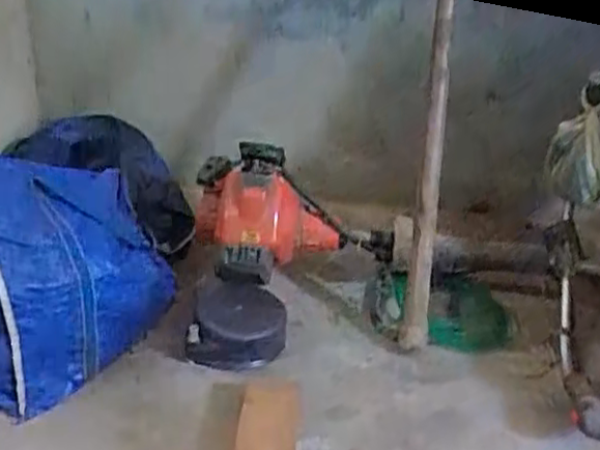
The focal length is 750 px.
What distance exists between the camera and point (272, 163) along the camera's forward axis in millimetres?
1261

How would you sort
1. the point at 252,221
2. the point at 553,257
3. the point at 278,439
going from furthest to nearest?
1. the point at 553,257
2. the point at 252,221
3. the point at 278,439

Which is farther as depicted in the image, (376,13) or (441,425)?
(376,13)

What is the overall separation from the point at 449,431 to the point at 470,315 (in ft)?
0.92

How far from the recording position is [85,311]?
1.16 metres

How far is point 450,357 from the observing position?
1280 millimetres

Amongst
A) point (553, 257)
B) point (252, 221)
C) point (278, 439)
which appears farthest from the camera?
point (553, 257)

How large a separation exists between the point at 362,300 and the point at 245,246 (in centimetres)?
27.3

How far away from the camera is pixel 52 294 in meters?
1.11

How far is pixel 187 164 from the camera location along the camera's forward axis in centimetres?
145.1

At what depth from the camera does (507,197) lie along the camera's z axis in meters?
1.65

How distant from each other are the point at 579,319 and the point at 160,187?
2.666 feet

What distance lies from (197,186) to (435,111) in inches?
17.46

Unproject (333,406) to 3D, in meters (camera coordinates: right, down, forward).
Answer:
(0.053, 0.291, 1.194)

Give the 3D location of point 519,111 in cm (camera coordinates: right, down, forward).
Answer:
(46.5, -24.0, 156.4)

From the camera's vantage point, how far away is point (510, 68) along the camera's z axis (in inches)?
59.47

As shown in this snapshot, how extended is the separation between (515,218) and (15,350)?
1.07 m

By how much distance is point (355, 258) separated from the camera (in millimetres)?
1386

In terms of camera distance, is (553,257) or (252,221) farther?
(553,257)

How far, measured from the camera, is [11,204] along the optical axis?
1.14 metres

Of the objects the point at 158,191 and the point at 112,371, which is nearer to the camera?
the point at 112,371

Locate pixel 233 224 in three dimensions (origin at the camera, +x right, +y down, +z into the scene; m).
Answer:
(-0.108, -0.001, 1.229)

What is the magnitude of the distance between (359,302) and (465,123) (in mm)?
454
